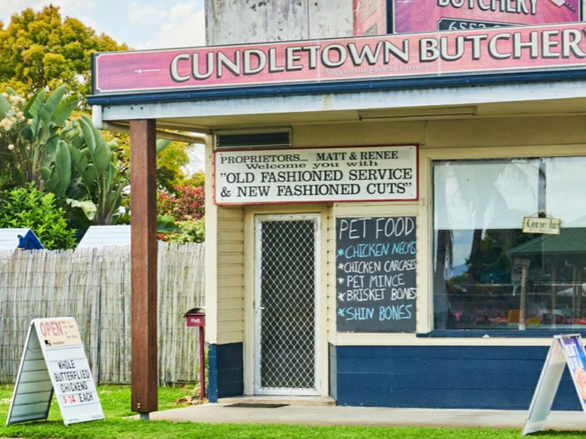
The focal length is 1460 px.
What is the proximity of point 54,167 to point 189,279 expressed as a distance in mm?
13211

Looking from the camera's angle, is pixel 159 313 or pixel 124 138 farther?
pixel 124 138

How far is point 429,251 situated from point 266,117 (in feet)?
7.83

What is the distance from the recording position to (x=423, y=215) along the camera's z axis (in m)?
16.3

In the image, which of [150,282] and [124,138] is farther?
[124,138]

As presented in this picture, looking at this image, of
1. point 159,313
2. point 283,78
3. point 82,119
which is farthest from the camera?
point 82,119

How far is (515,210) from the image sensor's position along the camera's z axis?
1586cm

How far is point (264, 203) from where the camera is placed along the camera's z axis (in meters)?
17.1

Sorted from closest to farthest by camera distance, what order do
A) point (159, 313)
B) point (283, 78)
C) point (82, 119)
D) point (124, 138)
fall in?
point (283, 78)
point (159, 313)
point (82, 119)
point (124, 138)

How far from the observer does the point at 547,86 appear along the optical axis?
13909 millimetres

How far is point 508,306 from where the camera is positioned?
15923mm

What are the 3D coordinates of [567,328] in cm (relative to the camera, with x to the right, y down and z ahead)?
(294, 117, 1560)

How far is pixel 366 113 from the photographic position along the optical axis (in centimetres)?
1636

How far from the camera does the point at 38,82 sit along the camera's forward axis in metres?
56.8

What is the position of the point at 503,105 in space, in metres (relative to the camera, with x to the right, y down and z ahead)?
(2.26, -1.23, 15.58)

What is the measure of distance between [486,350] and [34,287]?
8266 mm

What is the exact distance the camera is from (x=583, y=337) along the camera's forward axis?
51.0 feet

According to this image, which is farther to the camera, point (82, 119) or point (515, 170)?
point (82, 119)

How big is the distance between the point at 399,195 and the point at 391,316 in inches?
53.9

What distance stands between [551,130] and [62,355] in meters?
5.66

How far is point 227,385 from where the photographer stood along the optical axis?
17.5 meters

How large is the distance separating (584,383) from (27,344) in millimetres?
5601

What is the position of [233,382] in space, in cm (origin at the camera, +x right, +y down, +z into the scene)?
(-69, 193, 1762)
